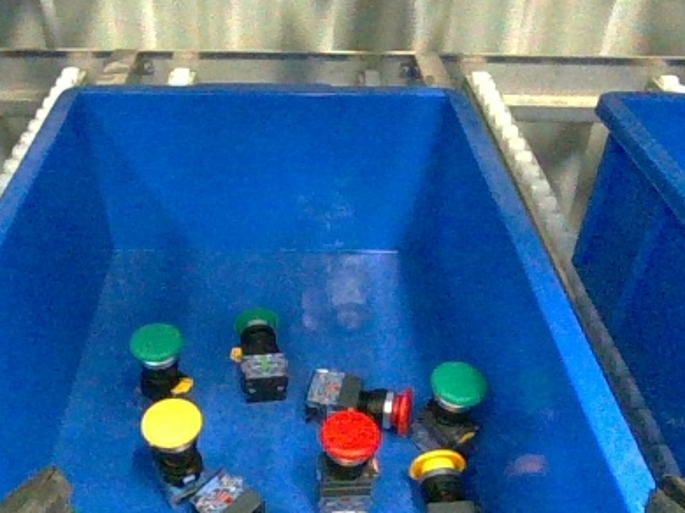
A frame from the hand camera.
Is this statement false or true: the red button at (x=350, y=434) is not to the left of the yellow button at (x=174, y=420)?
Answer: true
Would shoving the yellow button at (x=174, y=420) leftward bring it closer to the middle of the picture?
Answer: no
